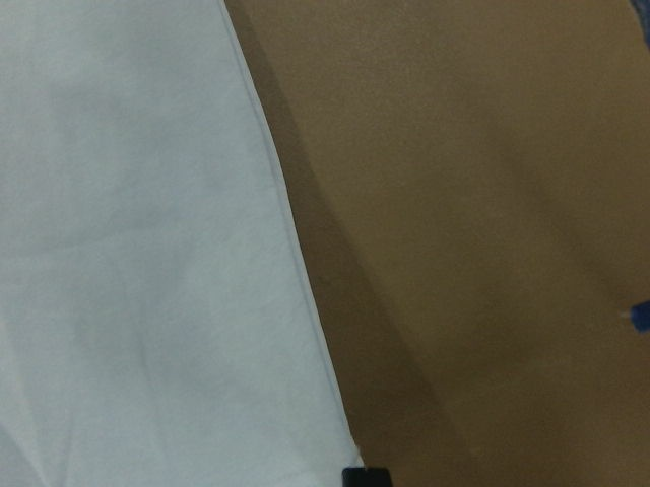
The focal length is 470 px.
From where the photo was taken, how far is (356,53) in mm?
206

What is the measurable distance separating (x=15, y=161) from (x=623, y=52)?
0.271m

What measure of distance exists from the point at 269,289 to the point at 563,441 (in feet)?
0.412

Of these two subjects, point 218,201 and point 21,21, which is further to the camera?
point 21,21

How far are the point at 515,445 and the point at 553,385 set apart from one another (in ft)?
0.088

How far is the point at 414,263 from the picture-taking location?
0.190 metres

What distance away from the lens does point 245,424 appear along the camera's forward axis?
187 mm

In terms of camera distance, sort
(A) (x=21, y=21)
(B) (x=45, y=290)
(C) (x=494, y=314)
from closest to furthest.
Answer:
(C) (x=494, y=314) < (B) (x=45, y=290) < (A) (x=21, y=21)

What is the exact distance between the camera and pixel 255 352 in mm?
191

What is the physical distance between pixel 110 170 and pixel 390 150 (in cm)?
12.5

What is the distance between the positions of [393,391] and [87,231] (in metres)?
0.148

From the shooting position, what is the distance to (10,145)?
0.219 metres

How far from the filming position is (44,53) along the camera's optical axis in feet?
0.738

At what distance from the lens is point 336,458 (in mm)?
179

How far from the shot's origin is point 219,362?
0.192 metres

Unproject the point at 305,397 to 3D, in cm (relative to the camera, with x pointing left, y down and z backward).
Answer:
(0.8, 6.1, -18.5)

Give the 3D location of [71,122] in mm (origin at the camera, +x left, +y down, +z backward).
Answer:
(118, -56, -218)

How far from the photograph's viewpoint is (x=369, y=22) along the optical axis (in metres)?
0.207

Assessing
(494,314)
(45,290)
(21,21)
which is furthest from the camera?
(21,21)

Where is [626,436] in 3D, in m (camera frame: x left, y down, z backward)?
(-0.110, 0.072, -0.172)

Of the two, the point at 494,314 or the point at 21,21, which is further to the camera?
the point at 21,21

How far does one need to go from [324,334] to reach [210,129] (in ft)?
0.337

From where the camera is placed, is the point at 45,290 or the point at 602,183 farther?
the point at 45,290
